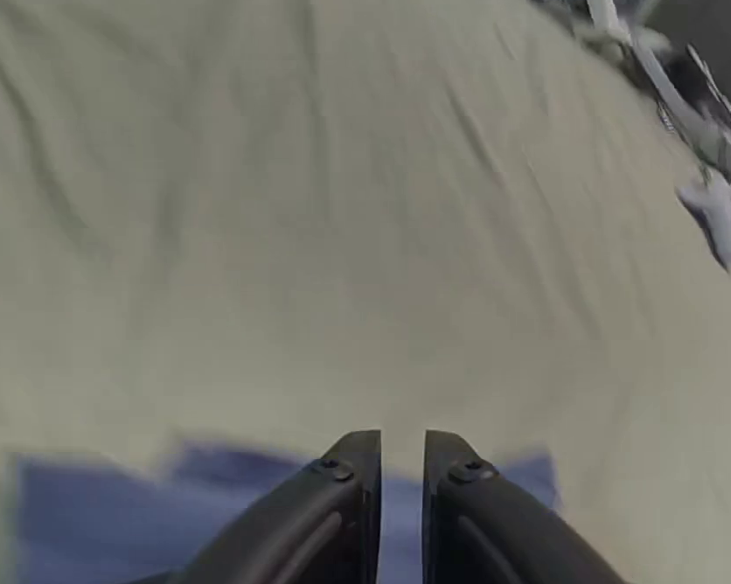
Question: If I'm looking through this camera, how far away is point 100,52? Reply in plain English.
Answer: 0.298 m or so.

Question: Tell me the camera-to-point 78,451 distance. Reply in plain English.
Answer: Somewhere near 0.183 m.

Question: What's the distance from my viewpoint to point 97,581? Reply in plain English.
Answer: 0.158 m from the camera.

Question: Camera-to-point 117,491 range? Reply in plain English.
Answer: Point 117,491 sits about 0.181 m away.

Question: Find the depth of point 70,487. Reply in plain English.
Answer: It's 0.174 m away.

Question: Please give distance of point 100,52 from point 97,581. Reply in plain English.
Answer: 0.326 m or so.

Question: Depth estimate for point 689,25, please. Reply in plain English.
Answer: About 0.831 m from the camera.

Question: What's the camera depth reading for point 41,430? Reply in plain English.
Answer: About 0.180 m.

